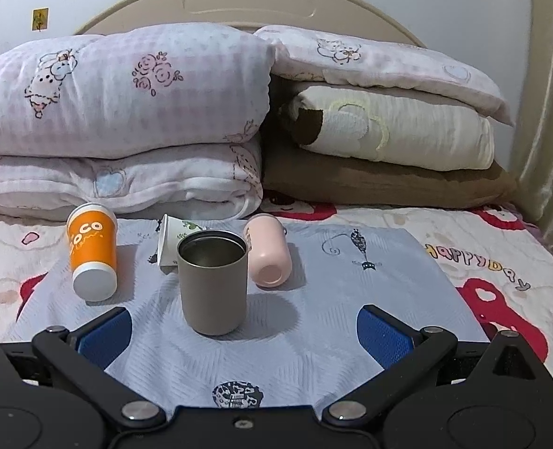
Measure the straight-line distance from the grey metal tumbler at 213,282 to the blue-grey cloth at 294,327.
12.2 cm
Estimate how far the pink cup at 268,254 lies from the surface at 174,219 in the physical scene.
13.3 cm
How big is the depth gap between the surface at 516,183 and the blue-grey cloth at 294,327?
33.0 cm
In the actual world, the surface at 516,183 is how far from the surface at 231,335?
77.7 cm
